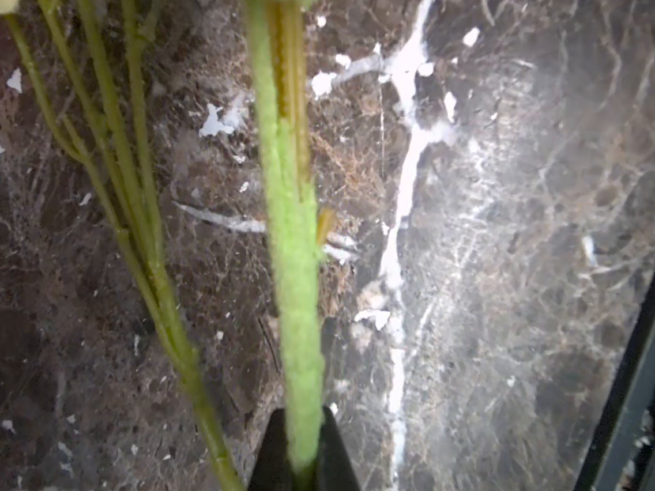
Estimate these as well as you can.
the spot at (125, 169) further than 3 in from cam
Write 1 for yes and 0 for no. 1
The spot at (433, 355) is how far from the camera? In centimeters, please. 16.0 cm
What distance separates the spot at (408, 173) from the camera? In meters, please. 0.149 m
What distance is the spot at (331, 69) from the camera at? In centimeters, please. 14.2 cm
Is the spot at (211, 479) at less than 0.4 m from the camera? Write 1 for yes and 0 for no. 1
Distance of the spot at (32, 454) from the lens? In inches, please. 6.4 in
